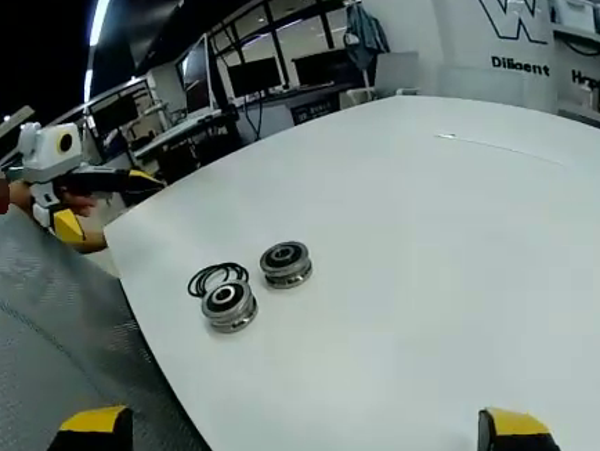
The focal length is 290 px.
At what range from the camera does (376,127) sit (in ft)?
2.107

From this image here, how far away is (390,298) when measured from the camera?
0.196 metres

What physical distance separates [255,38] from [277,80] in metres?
1.803

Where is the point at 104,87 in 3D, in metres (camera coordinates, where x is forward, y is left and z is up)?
(3.833, 3.276, 2.548)

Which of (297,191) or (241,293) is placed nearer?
(241,293)

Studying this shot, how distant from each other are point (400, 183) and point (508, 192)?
13.9 cm

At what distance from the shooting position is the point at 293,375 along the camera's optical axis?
6.27 inches

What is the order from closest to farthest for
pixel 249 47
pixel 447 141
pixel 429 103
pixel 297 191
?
pixel 297 191, pixel 447 141, pixel 429 103, pixel 249 47

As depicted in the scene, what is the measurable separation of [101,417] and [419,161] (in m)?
0.455

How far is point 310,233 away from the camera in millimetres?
298

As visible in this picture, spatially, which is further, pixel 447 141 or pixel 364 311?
pixel 447 141

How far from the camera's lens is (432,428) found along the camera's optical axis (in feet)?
0.360

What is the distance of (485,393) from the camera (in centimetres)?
11.5

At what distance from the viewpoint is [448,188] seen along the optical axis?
320mm

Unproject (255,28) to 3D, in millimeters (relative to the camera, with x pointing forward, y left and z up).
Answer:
(3750, 658, 3081)

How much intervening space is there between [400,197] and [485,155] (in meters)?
0.213

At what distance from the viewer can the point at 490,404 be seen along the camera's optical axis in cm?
10.9

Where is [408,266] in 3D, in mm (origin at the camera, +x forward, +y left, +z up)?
(220, -86, -30)

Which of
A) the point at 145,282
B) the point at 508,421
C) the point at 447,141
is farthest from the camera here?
the point at 447,141

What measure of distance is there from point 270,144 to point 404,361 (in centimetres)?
64.9

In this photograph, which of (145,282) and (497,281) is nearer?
(497,281)

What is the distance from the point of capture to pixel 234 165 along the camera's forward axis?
2.041 feet

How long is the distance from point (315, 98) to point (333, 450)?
245.2 cm
